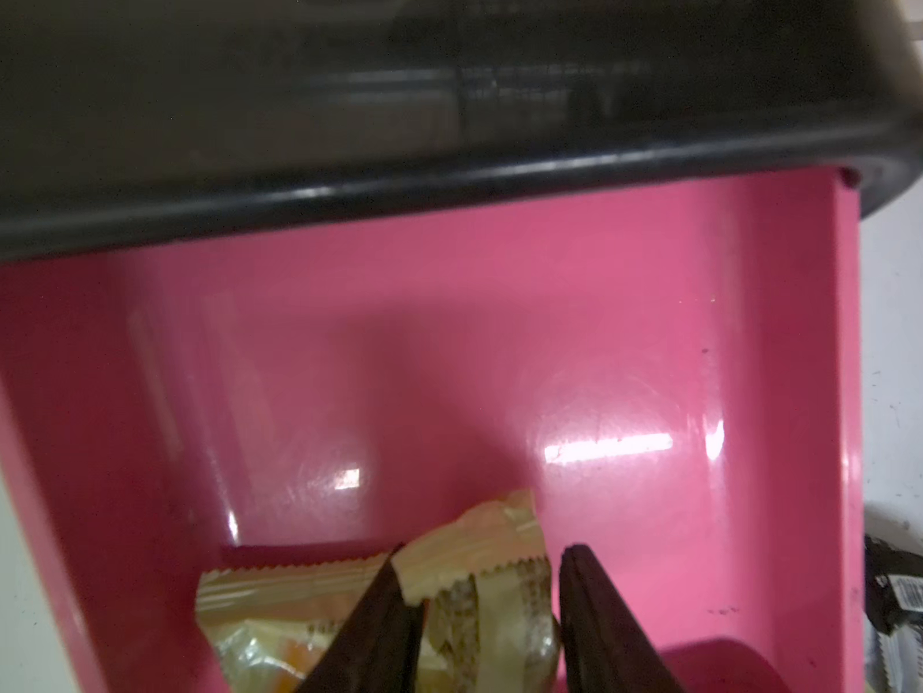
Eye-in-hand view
> Which way, up or down in the wrist camera picture, should the jaws move so they point straight at the yellow cookie packet located at (481,535)?
Up.
